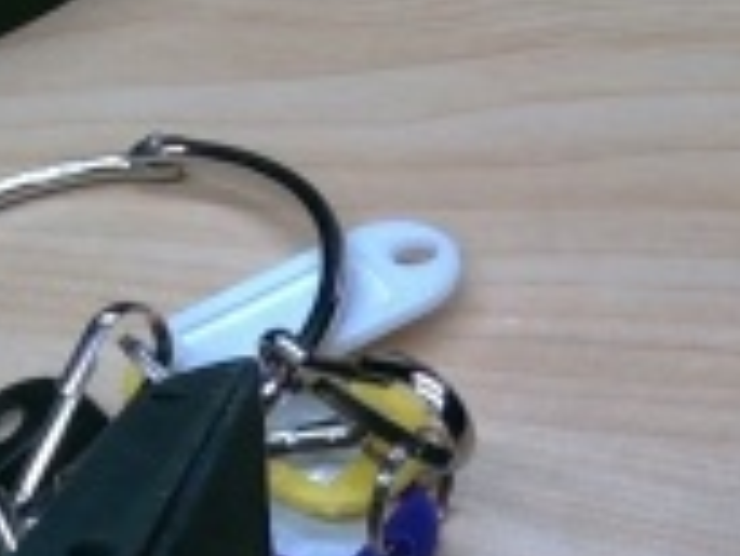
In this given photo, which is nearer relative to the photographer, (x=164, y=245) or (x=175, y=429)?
(x=175, y=429)

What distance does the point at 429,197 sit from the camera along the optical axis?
0.627ft

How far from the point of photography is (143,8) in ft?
0.814

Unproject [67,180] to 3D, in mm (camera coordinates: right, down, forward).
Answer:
(-51, -16, 209)

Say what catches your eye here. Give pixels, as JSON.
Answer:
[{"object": "key ring", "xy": [45, 272]}]

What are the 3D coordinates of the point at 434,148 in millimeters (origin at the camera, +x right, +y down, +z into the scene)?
(11, -21, 200)

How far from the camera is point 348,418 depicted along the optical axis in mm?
142

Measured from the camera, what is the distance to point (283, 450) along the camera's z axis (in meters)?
0.144

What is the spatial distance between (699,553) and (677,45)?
106 mm

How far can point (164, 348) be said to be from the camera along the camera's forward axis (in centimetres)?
15.5

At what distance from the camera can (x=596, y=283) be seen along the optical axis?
0.171 meters

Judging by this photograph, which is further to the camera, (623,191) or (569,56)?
(569,56)

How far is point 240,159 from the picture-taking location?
0.641 ft

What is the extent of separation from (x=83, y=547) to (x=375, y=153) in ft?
0.446

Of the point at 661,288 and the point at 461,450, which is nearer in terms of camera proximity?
the point at 461,450

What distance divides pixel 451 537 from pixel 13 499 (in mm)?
53

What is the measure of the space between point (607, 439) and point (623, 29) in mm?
95

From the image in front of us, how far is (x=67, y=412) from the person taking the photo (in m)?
0.148
